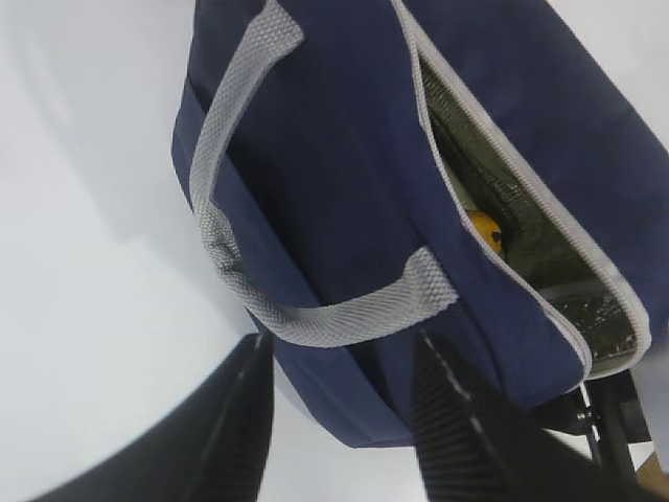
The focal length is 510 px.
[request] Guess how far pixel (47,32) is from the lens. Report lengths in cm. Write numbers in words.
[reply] Thirty-four centimetres.
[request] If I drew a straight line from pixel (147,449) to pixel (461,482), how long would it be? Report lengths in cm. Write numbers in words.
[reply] Five centimetres.
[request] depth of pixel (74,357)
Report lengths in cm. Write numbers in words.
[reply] Thirty-two centimetres.
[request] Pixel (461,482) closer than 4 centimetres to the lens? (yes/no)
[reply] No.
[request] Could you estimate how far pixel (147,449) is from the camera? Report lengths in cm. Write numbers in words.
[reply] Seven centimetres.
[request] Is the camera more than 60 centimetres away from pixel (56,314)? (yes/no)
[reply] No.
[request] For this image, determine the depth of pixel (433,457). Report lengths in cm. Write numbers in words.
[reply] Ten centimetres.
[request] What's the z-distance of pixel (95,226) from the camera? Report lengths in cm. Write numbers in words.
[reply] Thirty-four centimetres.
